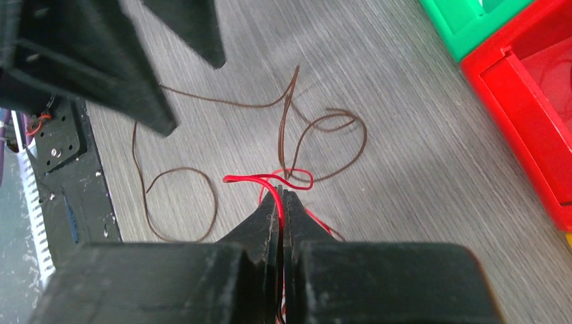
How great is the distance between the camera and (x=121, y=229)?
12.39 inches

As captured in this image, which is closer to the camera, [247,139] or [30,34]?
[30,34]

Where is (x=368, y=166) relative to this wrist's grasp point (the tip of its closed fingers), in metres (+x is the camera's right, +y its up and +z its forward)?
(0.069, 0.014, 0.086)

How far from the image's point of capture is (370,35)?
9.76 inches

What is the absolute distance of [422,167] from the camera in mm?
223

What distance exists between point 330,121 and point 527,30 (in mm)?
138

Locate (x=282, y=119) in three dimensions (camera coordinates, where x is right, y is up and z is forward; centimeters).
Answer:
(-0.4, 4.0, 26.6)

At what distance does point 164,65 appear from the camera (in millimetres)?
321

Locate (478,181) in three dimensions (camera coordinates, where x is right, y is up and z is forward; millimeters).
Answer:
(138, -13, 209)

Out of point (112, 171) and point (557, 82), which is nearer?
point (557, 82)

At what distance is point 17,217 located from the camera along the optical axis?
368 mm

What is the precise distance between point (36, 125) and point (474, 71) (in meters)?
0.476

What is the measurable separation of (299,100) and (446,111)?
0.119m

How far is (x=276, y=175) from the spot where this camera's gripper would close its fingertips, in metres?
0.112

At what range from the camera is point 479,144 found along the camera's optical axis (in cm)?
21.2

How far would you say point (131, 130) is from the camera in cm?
32.7

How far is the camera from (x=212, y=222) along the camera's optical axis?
0.907 ft

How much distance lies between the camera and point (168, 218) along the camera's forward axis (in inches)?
11.64

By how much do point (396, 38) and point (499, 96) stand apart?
0.096 metres

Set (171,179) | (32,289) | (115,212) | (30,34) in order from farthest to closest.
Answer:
(32,289) → (115,212) → (171,179) → (30,34)

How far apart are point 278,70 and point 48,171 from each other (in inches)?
12.19

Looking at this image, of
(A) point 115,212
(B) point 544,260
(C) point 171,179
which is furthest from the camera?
(A) point 115,212

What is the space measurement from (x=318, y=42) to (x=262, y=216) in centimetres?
20.8

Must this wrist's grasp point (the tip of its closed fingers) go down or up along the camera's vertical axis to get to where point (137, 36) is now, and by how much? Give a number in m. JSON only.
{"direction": "up", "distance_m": 0.078}

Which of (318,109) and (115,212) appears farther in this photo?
(115,212)

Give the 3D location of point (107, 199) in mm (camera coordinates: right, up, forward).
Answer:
(-203, -41, 326)

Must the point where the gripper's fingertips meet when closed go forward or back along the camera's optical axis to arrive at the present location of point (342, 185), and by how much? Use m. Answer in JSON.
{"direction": "forward", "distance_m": 0.092}
